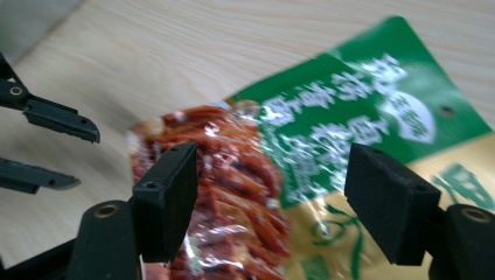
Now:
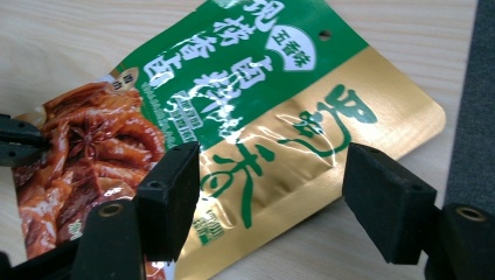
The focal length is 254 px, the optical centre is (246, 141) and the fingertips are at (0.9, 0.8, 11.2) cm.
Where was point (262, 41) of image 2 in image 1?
[380, 103]
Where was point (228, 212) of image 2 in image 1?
[337, 263]
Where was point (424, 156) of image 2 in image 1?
out of view
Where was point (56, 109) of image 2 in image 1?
[174, 123]
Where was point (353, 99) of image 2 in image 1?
[472, 182]
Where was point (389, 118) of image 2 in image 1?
out of view
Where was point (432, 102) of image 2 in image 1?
out of view
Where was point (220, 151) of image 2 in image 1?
[334, 202]
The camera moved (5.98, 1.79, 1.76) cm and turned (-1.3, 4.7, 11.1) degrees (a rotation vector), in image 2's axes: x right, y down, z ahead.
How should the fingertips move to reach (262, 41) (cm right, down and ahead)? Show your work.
Match in image 1: (380, 103)
Lens distortion: small
With the camera's turn undone = (380, 103) rotated by (1.3, -4.7, -11.1) degrees = (345, 76)
Shift in x = 345 - 262 = 83 px
Pixels from centre = 345 - 246 = 99 px
Depth = (focal length · move right - pixels from centre · move ahead) / shift = (254 · 5.98 - 99 · 1.76) / 83 = (1518.92 - 174.24) / 83 = 1344.68 / 83 = 16.2 cm
Right of the camera = (x - centre x) · depth / focal length = (262 - 246) · 16.2 / 254 = 1.0 cm
Down from the camera = (y - centre y) · depth / focal length = (41 - 141) · 16.2 / 254 = -6.4 cm
Offset = (right, down, depth) - fingertips = (1.0, -6.4, 16.2) - (0.9, 0.8, 11.2) = (0.1, -7.2, 5.0) cm
Is that point where the fingertips would close? no
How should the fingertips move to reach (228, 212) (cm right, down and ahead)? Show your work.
Match in image 1: (337, 263)
Lens distortion: small
With the camera's turn undone = (337, 263) rotated by (1.3, -4.7, -11.1) degrees = (334, 236)
Shift in x = 334 - 228 = 106 px
Pixels from centre = 334 - 246 = 88 px
Depth = (focal length · move right - pixels from centre · move ahead) / shift = (254 · 5.98 - 88 · 1.76) / 106 = (1518.92 - 154.88) / 106 = 1364.04 / 106 = 12.9 cm
Right of the camera = (x - centre x) · depth / focal length = (228 - 246) · 12.9 / 254 = -0.9 cm
Down from the camera = (y - centre y) · depth / focal length = (212 - 141) · 12.9 / 254 = 3.6 cm
Offset = (right, down, depth) - fingertips = (-0.9, 3.6, 12.9) - (0.9, 0.8, 11.2) = (-1.8, 2.8, 1.7) cm
Is that point where the fingertips would close? no
